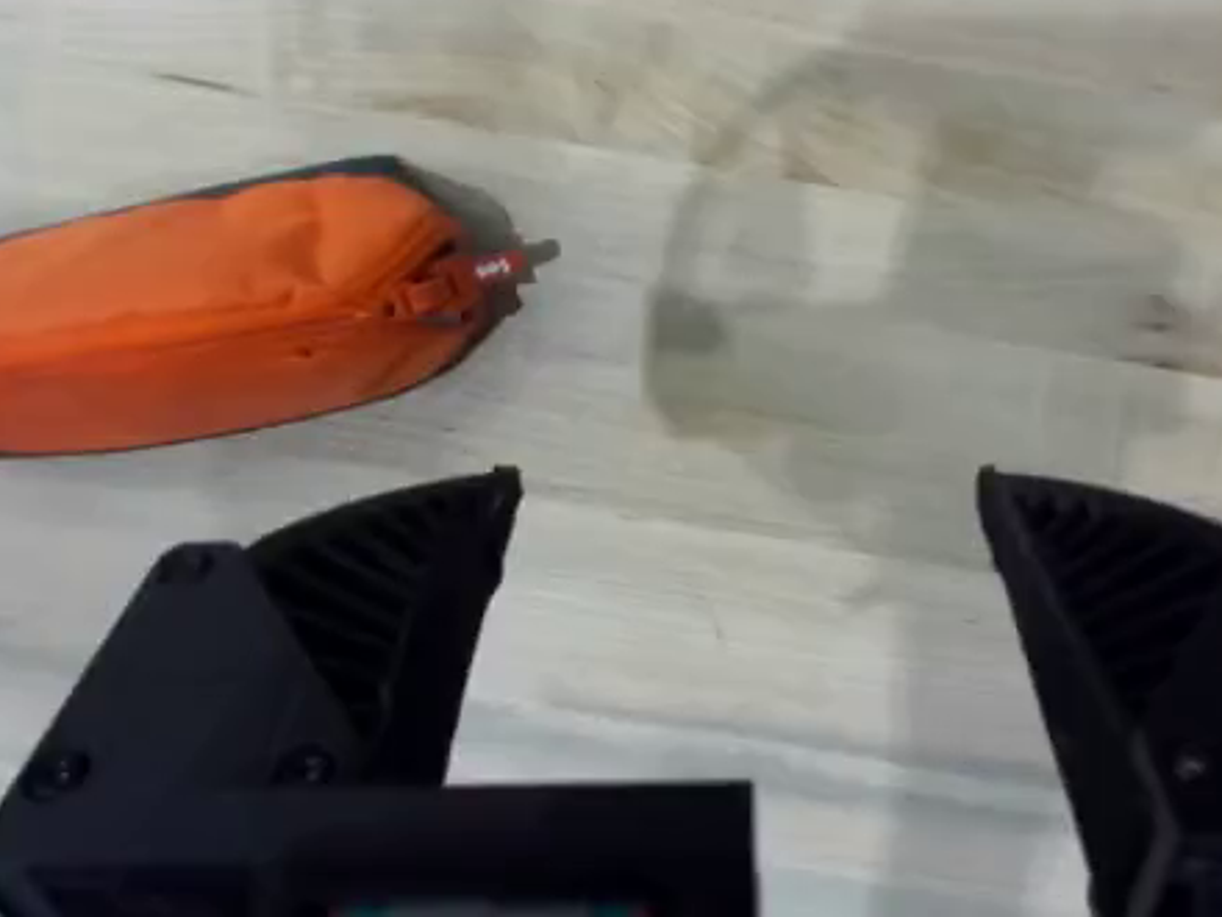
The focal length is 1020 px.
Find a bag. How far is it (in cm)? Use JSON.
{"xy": [218, 309], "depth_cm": 30.2}
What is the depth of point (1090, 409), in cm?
38.3
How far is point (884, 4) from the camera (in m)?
0.35
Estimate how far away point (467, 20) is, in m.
0.36
